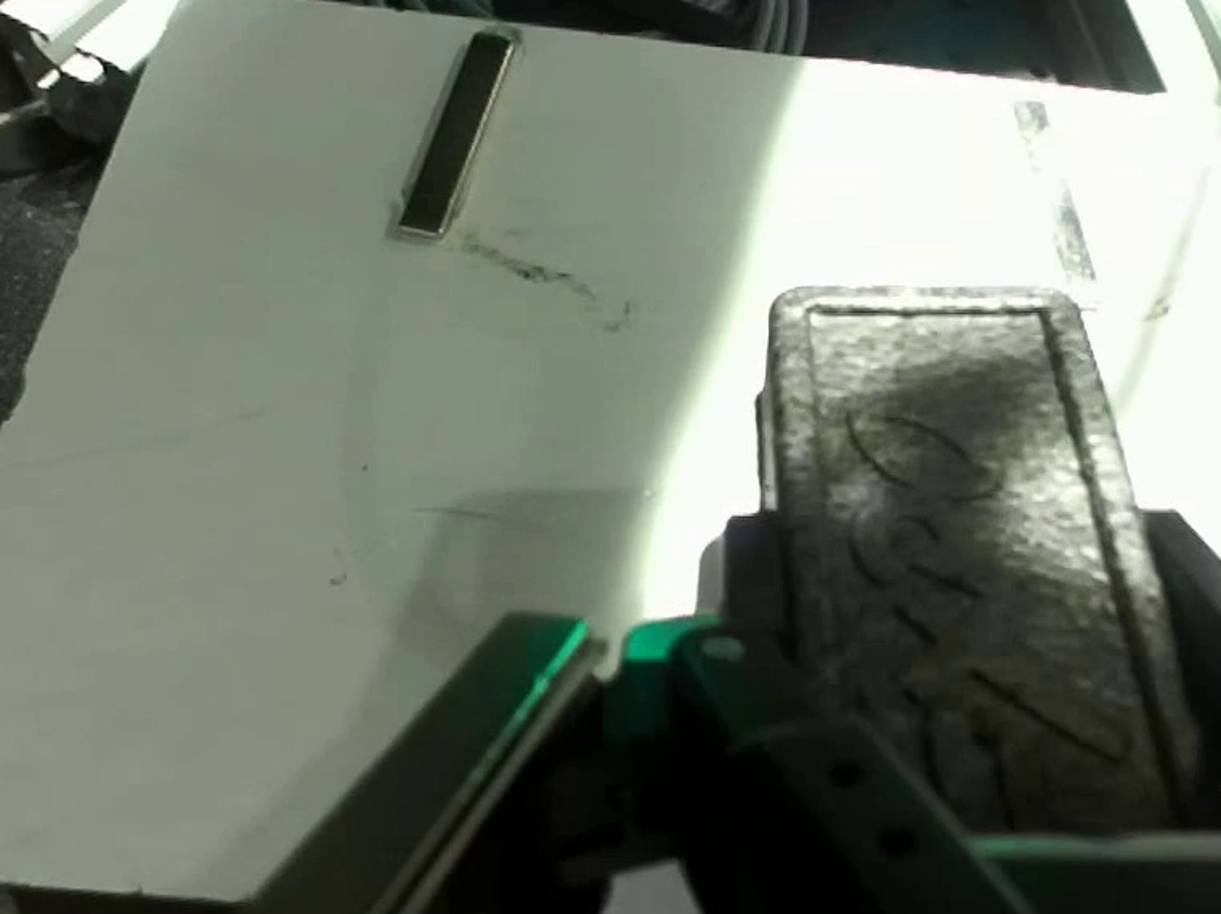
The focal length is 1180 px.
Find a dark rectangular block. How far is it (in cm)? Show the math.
Location: (936, 417)
Opposite edges: (786, 605), (1141, 521)
Size in pixels = √((1141 − 786)² + (605 − 521)²) = 365 px
Physical size ≈ 4.7 cm
Distance from the camera = focal length × physical size ÷ size in pixels = 1180 × 4.7 ÷ 365 = 15.2 cm
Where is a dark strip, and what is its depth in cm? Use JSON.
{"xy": [459, 135], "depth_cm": 26.7}
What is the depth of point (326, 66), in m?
0.275
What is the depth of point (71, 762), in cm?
19.7
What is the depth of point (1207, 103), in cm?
31.2
